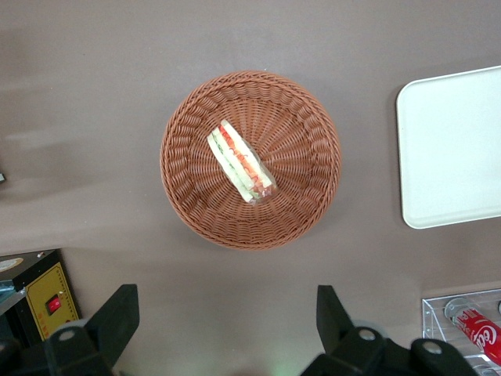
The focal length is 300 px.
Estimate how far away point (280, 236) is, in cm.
53.3
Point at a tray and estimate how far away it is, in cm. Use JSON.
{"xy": [449, 150], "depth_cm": 53.9}
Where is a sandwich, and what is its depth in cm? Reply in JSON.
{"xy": [241, 161], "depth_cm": 45.2}
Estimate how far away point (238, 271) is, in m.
0.598
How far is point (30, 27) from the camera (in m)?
0.496
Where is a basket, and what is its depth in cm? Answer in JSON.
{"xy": [306, 186], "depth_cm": 54.3}
